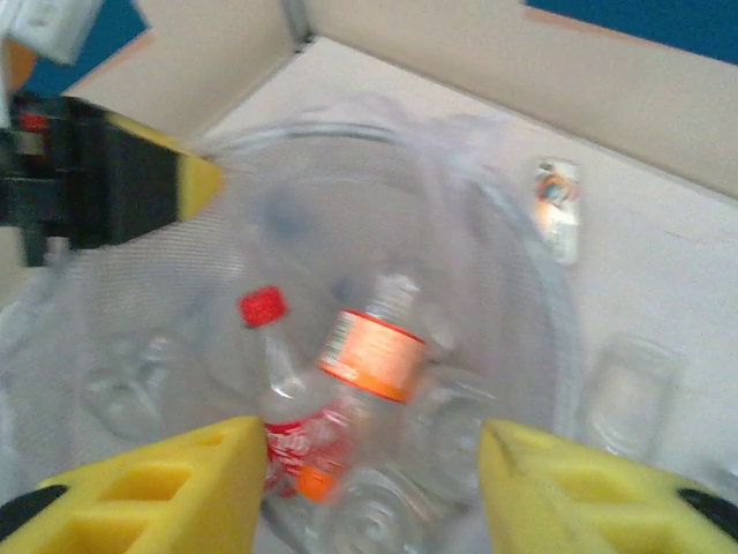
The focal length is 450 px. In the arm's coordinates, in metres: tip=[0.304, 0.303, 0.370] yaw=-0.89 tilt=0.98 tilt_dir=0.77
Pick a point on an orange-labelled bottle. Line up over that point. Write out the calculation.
Orange-labelled bottle: at (374, 352)
Where the gripper would land: (409, 490)
Gap right in the picture ≈ -0.018 m
Gap up in the picture ≈ 0.074 m
Picture right, in the arm's axes = (cos(yaw), sin(yaw)) = (cos(-0.89), sin(-0.89)) = (0.629, -0.777)
Picture up, in the arm's axes = (-sin(yaw), cos(yaw)) = (0.777, 0.629)
Move = gap right × picture right + gap up × picture up = -0.018 × (0.629, -0.777) + 0.074 × (0.777, 0.629) = (0.046, 0.061) m
Target = tip + move = (0.304, 0.303) + (0.046, 0.061) = (0.350, 0.364) m
Distance to move = √(0.046² + 0.061²) = 0.076 m
Lined up to begin with (within 0.02 m)? 0.076 ≥ 0.02, so no
